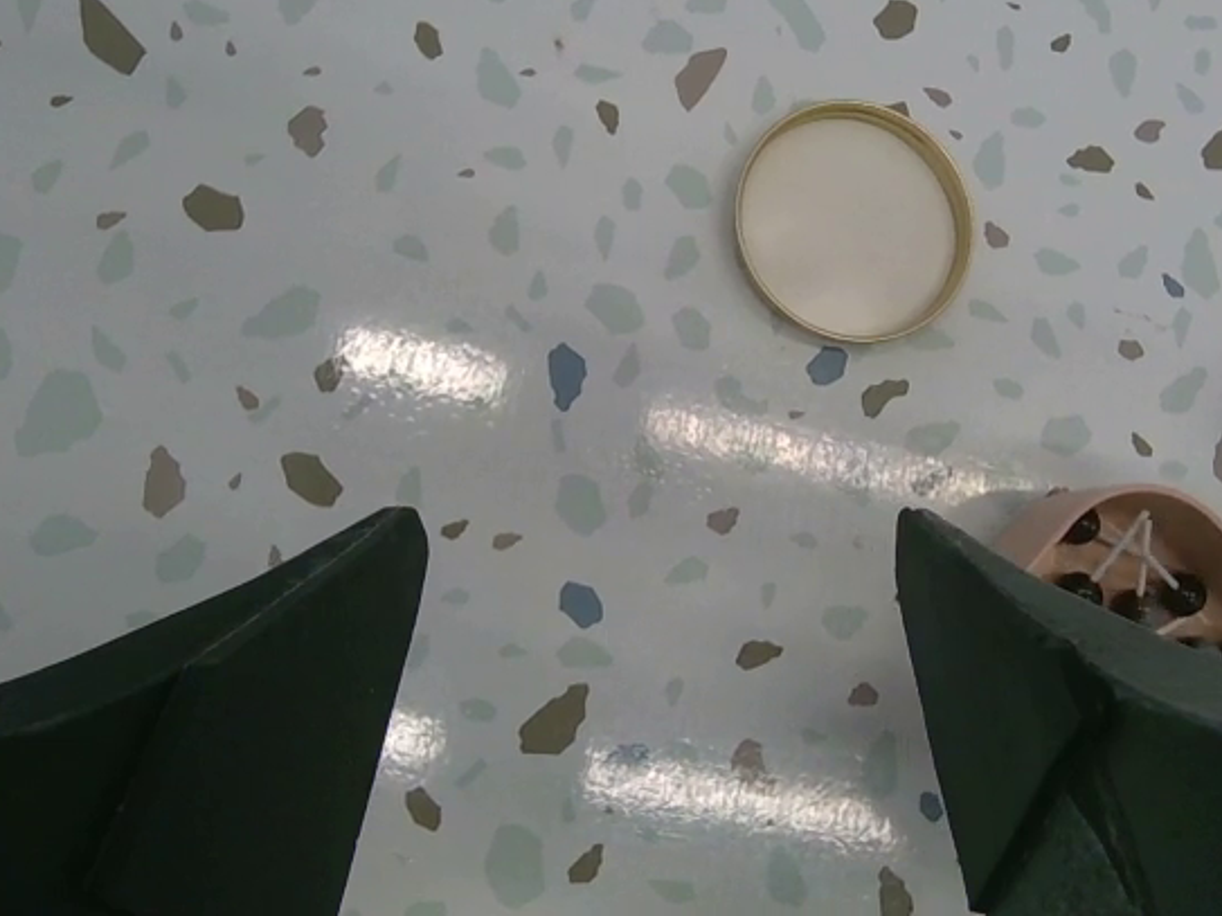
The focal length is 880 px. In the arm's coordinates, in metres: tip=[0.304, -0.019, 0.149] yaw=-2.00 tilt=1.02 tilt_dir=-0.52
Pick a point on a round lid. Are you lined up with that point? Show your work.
Round lid: at (854, 208)
Spot straight below the gripper: (614, 531)
Gap right in the picture ≈ 0.082 m
Gap up in the picture ≈ 0.112 m
Picture right, in the arm's axes = (cos(yaw), sin(yaw)) = (cos(-2.00), sin(-2.00)) = (-0.416, -0.909)
Picture up, in the arm's axes = (-sin(yaw), cos(yaw)) = (0.909, -0.416)
Move = gap right * picture right + gap up * picture up = 0.082 * (-0.416, -0.909) + 0.112 * (0.909, -0.416) = (0.068, -0.121) m
Target = tip + move = (0.304, -0.019) + (0.068, -0.121) = (0.372, -0.140) m
Length of the move = sqrt(0.068^2 + (-0.121)^2) = 0.139 m
Lined up (within 0.02 m)? 0.139 >= 0.02, so no
